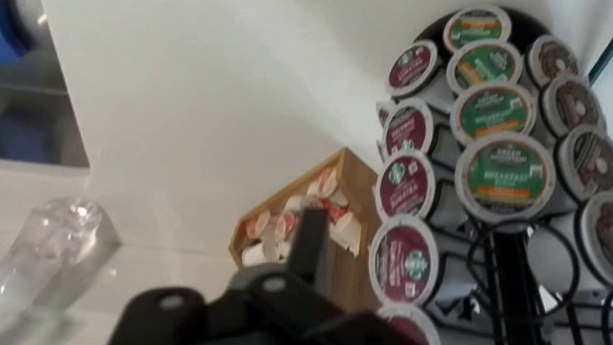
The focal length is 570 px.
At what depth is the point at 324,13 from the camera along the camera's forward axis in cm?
48.6

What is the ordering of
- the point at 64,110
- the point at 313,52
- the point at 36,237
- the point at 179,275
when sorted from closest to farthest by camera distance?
the point at 313,52 < the point at 36,237 < the point at 179,275 < the point at 64,110

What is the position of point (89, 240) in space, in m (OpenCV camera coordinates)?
(-0.248, 0.078, 0.691)

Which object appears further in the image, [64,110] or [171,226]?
[64,110]

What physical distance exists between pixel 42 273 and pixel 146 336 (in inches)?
22.96

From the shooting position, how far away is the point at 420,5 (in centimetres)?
46.7

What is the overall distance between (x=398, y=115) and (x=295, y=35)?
167 mm

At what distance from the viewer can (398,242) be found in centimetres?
28.8

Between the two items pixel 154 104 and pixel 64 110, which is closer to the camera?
pixel 154 104

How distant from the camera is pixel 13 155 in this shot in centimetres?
75.0

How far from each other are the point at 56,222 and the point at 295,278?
23.97 inches

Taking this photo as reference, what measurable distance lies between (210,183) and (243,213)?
0.168 feet

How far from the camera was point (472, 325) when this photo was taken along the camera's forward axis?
0.848 ft

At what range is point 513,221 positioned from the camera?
10.57 inches

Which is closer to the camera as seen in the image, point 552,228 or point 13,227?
point 552,228

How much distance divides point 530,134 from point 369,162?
0.903 feet

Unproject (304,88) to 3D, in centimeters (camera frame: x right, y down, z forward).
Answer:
(-0.1, -7.9, 53.7)

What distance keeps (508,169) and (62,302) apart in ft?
1.766

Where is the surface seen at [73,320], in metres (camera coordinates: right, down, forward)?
(-0.249, 0.160, 0.649)

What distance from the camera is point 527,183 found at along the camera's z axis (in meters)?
0.272

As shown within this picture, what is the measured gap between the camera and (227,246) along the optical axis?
69.2 centimetres

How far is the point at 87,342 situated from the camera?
63.5cm

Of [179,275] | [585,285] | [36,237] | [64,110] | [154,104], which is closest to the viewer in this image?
[585,285]
